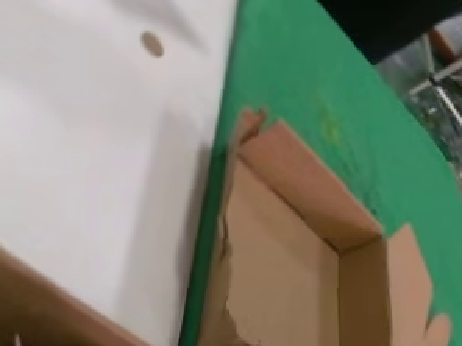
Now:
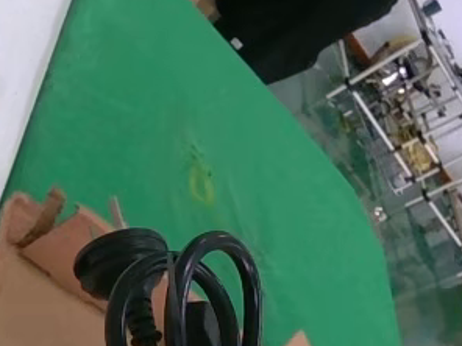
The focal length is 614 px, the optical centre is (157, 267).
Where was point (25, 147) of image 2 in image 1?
[226, 91]
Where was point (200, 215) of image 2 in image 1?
[329, 149]
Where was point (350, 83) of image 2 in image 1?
[434, 79]
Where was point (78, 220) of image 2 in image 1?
[278, 128]
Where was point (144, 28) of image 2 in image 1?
[286, 17]
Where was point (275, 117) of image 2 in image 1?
[379, 90]
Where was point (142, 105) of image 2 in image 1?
[289, 71]
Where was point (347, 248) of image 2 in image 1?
[437, 197]
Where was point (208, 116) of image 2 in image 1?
[331, 83]
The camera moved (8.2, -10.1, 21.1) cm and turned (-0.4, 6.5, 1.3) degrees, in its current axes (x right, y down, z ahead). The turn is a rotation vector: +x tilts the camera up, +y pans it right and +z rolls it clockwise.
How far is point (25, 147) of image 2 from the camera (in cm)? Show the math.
Match in image 1: (226, 91)
Lens distortion: small
Without the rotation = (226, 91) rotated by (0.4, -6.5, -1.3) degrees = (152, 87)
Parallax in x = 152 - 25 = 127 px
Pixels from centre = 152 - 157 = -5 px
Depth = (focal length × move right - pixels from centre × move ahead) / parallax = (614 × 8.2 - (-5) × 21.1) / 127 = (5034.8 - (-105.5)) / 127 = 5140.3 / 127 = 40.5 cm
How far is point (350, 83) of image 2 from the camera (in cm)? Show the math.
Match in image 1: (434, 79)
Lens distortion: small
Without the rotation = (434, 79) rotated by (0.4, -6.5, -1.3) degrees = (350, 77)
Parallax in y = 77 - 83 = -6 px, too small to triangulate
Estimated depth ≈ 434.8 cm
